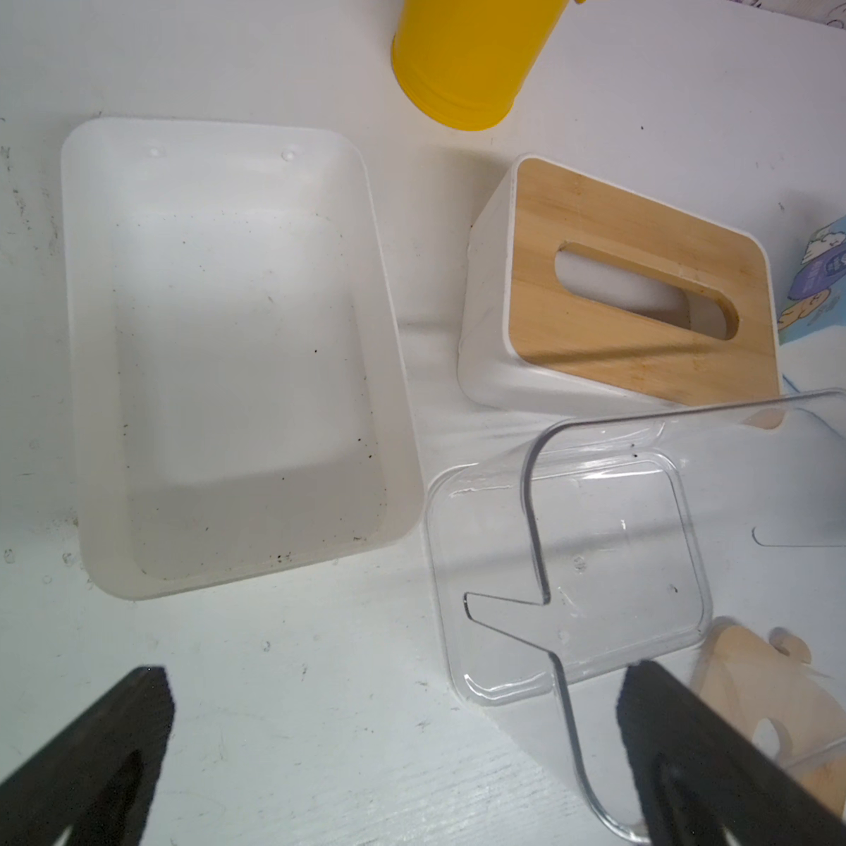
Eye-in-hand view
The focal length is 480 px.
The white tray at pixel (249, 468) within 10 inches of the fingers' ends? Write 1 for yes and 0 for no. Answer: 1
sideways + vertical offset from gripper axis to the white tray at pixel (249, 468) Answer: 2.9 inches left, 1.5 inches down
